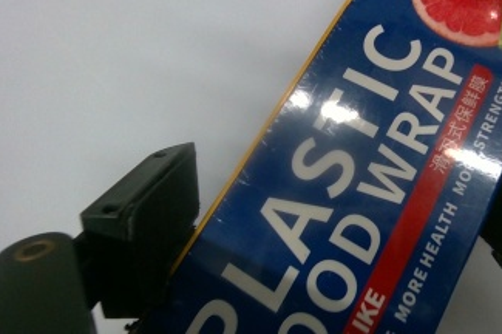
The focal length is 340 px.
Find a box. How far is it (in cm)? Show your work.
Pixel: (329, 245)
Opposite edges: (281, 100), (482, 219)
Apparent size = sqrt((482 - 281)**2 + (219 - 100)**2) = 234 px
Real size ~ 5.2 cm
Depth = focal length * real size / apparent size = 340 * 5.2 / 234 = 7.6 cm
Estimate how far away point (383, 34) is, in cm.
8.4
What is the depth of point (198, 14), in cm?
16.1
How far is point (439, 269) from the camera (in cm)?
6.9
